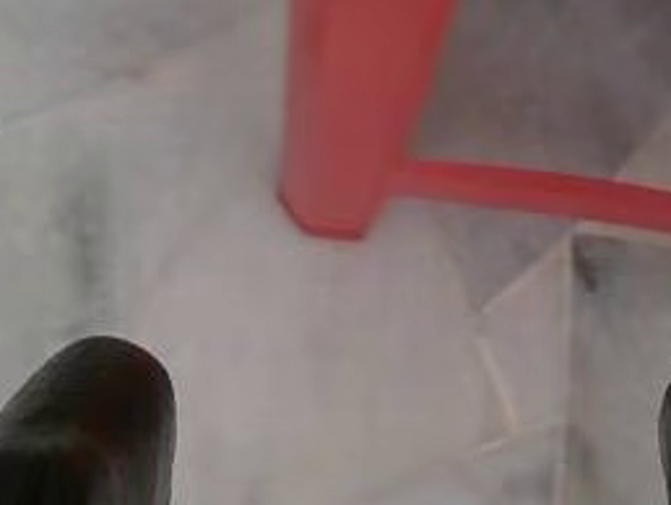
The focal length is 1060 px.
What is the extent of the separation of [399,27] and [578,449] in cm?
35.4

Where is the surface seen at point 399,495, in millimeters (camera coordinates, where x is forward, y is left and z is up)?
(637, -39, -148)

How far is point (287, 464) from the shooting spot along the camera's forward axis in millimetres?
642

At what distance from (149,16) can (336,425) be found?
0.944 ft

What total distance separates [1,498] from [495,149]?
63.2 centimetres

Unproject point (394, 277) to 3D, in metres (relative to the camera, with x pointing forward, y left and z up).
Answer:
(0.661, -0.036, -0.016)

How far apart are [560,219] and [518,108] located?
7.9 cm

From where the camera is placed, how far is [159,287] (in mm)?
665

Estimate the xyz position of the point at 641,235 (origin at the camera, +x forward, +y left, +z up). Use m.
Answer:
(0.663, -0.190, 0.010)

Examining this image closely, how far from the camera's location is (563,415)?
0.644 metres

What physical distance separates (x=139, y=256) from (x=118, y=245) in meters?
0.015

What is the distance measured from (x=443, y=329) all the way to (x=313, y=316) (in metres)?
0.081

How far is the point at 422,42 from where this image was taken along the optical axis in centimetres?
38.7

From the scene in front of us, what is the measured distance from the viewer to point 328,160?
51.3 cm

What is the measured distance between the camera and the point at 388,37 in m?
0.381

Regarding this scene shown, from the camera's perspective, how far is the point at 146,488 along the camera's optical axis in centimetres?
8.8

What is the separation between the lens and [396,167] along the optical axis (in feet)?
1.748

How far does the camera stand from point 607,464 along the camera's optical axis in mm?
638
